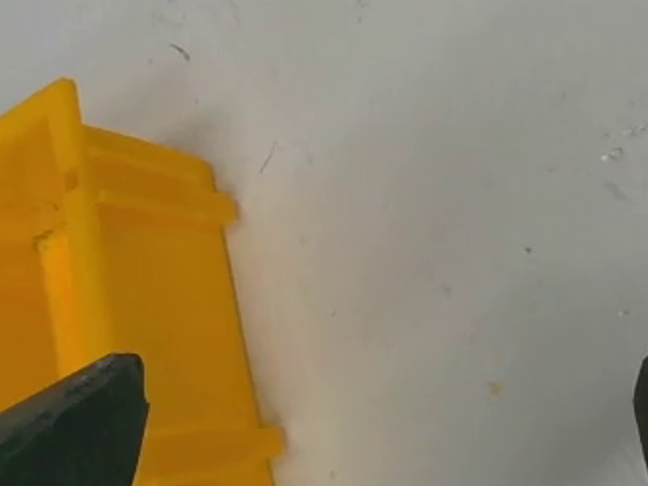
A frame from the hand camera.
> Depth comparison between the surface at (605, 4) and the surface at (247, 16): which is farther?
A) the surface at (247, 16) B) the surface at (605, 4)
A
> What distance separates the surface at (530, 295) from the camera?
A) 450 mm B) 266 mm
B
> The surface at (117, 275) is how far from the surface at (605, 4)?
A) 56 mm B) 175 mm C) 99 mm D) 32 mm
B
